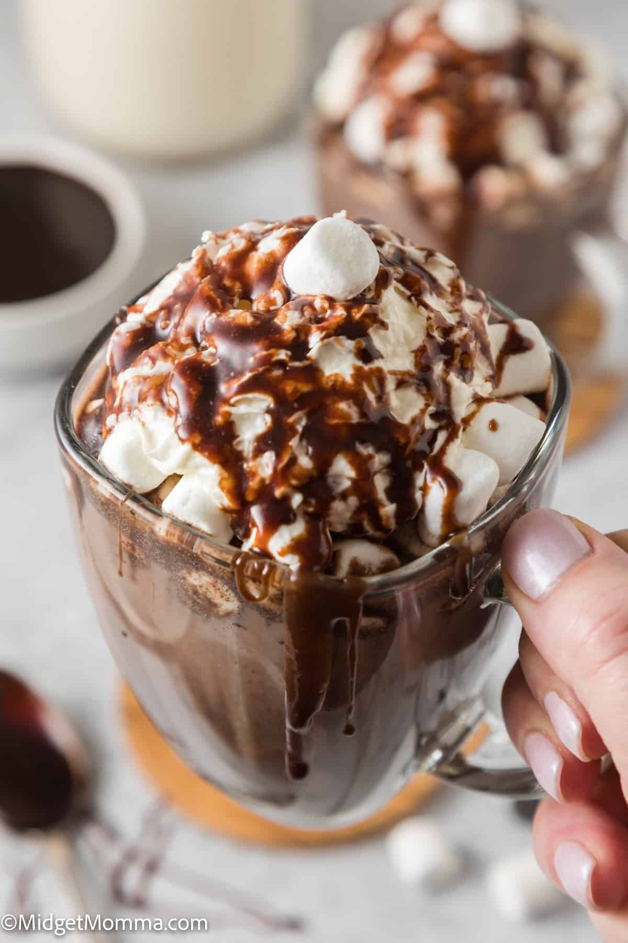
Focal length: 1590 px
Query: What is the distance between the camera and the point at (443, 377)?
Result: 27.4 cm
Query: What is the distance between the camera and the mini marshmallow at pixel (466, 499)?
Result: 26.8 cm
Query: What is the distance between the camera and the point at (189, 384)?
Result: 26.9 cm
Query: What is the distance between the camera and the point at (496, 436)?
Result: 27.7 cm
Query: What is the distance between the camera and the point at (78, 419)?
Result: 29.5 cm
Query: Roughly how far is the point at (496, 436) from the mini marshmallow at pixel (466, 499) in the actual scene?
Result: 1.5 cm
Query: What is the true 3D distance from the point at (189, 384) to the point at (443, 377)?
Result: 4.4 cm
